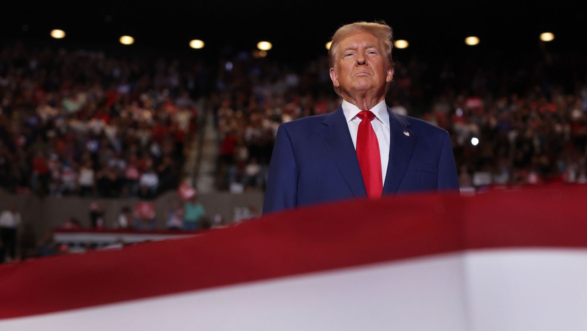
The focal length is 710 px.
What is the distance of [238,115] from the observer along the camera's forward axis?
15.9 m

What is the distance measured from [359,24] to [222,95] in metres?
16.0

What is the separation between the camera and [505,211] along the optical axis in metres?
1.09

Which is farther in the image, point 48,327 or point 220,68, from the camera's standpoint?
point 220,68

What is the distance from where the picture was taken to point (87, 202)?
509 inches

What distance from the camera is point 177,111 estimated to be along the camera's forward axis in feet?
53.3

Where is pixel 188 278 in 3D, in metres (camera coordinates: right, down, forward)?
(-0.19, 0.20, 1.28)

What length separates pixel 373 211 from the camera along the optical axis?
3.74ft

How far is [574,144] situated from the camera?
12969mm

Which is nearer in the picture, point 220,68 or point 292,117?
point 292,117

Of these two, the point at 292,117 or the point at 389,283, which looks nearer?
the point at 389,283

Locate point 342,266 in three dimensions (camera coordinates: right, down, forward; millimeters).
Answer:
(81, 164, 1160)

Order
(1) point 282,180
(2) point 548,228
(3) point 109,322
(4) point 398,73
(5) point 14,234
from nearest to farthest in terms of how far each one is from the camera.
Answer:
(2) point 548,228 → (3) point 109,322 → (1) point 282,180 → (5) point 14,234 → (4) point 398,73

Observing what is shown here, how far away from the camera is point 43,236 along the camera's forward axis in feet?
39.4

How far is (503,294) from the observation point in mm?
1074

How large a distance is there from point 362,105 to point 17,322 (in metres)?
1.30

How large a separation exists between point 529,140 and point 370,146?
11623 millimetres

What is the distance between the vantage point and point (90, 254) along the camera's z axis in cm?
142

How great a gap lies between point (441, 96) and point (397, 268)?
16.9m

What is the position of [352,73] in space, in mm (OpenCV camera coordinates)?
(190, -298, 2309)

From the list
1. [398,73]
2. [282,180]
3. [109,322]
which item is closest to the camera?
[109,322]

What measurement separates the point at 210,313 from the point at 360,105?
1.27 m

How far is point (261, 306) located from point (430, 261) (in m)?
0.30
